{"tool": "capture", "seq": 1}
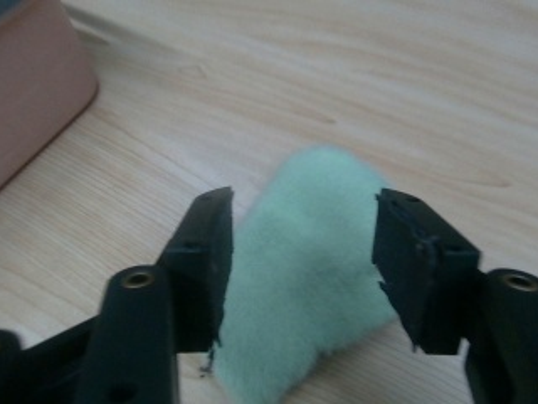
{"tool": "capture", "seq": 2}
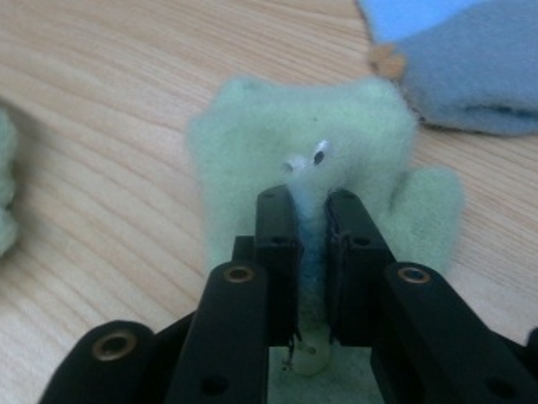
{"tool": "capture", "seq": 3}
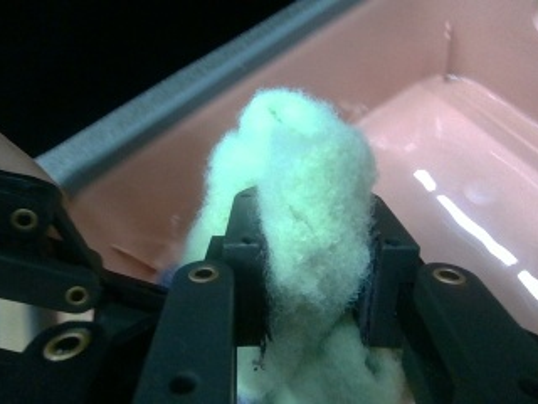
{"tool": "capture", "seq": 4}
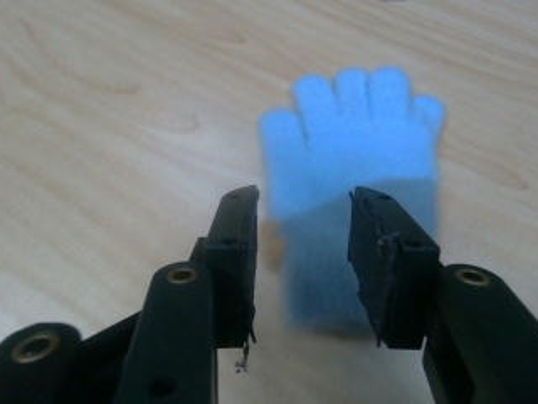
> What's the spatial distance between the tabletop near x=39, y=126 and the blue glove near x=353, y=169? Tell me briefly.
Looks like 15.6 cm.
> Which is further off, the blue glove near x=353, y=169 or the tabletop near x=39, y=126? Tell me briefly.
Farther: the tabletop
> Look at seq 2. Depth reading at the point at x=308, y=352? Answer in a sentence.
I'd say 8.0 cm.
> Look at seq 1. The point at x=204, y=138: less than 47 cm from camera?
yep
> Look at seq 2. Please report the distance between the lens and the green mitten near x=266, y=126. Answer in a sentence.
It's roughly 9.3 cm from the lens.
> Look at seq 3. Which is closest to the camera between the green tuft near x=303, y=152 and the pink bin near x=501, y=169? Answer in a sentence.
The green tuft is the nearer one.
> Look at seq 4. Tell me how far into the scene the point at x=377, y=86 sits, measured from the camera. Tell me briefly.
17.8 cm.
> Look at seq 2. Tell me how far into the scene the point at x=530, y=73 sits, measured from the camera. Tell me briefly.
Roughly 12.7 cm from the viewpoint.
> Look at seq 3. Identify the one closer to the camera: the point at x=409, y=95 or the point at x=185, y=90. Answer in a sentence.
Pretty sure it's the point at x=185, y=90.
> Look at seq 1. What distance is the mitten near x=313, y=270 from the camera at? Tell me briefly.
15.2 cm.
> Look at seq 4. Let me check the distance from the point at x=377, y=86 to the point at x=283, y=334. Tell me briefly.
roughly 12.3 cm
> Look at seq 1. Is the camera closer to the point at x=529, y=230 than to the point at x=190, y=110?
yep
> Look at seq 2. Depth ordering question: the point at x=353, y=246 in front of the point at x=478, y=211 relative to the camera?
yep
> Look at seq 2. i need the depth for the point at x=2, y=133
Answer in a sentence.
That's 11.4 cm.
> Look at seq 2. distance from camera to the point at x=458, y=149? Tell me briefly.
Maybe 13.5 cm.
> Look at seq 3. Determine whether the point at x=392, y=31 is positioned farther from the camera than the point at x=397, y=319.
yep
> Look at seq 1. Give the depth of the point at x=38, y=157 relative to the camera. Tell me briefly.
Close to 21.4 cm.
